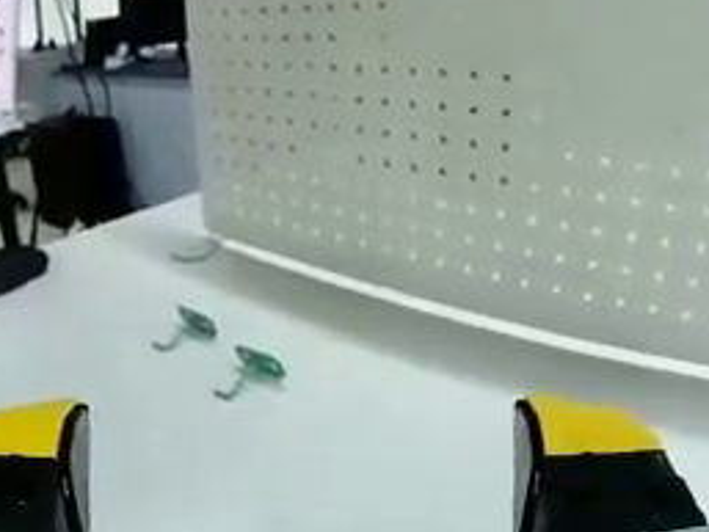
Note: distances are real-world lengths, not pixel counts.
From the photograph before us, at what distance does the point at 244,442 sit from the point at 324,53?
31.6 cm

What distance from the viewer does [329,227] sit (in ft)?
1.769

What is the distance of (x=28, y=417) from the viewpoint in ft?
0.311

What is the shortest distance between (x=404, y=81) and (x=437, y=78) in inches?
1.16

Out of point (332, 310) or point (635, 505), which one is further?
point (332, 310)

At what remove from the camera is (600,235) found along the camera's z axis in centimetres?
39.4

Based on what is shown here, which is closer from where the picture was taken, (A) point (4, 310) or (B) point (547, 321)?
(B) point (547, 321)

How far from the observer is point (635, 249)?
0.382 m

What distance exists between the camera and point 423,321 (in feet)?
1.618

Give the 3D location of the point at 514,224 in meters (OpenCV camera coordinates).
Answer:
(0.121, -0.028, 0.430)

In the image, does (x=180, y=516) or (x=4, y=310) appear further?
(x=4, y=310)

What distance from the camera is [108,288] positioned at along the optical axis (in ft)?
1.785

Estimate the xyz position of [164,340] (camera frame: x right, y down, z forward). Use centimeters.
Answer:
(-15.5, 6.6, 46.5)

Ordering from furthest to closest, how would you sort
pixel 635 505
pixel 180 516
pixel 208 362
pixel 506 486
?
pixel 208 362
pixel 506 486
pixel 180 516
pixel 635 505

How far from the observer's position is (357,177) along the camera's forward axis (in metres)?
0.499

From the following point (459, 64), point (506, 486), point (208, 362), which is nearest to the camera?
point (506, 486)

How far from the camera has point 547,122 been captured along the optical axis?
38.4 cm

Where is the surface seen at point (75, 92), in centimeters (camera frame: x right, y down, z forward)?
(-141.1, -83.7, 261.3)

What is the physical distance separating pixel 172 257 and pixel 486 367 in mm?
359

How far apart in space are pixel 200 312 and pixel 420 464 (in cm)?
23.0

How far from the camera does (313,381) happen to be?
420 millimetres

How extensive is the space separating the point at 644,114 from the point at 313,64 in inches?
10.99

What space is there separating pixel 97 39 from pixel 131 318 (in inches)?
107.14
